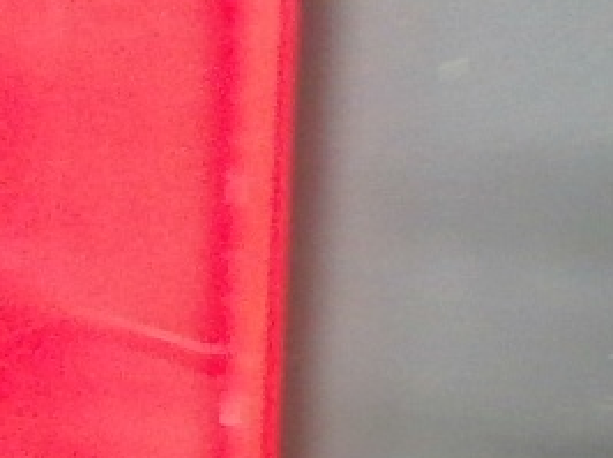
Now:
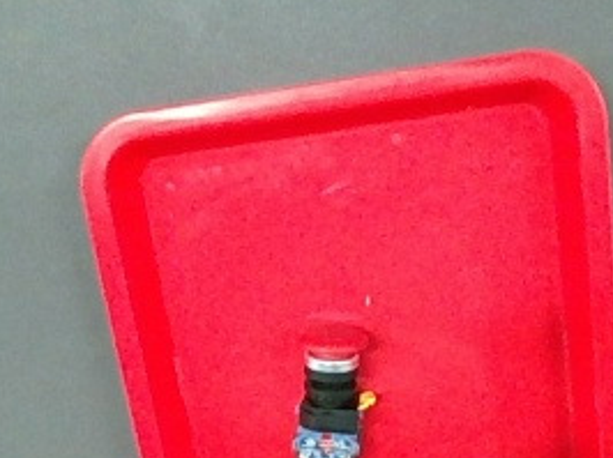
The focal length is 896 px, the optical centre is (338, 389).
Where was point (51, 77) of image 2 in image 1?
out of view
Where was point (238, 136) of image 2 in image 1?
out of view
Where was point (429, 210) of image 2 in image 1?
out of view
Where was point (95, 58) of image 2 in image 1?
out of view
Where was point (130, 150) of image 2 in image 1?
out of view
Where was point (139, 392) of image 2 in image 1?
out of view
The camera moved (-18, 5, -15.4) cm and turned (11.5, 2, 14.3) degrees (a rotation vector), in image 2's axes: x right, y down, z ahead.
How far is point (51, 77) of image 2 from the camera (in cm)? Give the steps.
Match in image 1: out of view, so can't triangulate
Estimated depth ~ 46.7 cm
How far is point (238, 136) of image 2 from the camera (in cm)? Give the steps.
Match in image 1: out of view, so can't triangulate
Estimated depth ~ 46.3 cm
